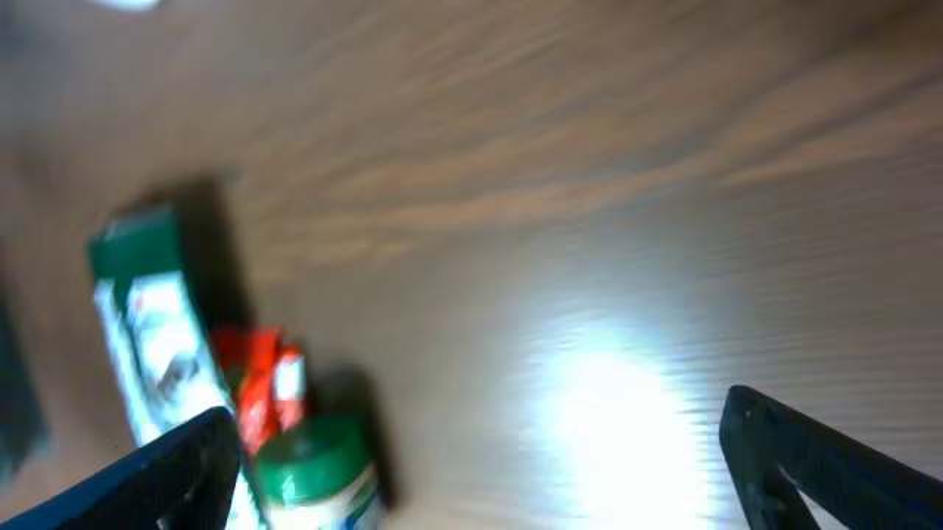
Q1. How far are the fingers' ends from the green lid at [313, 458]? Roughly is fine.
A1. 0.22 meters

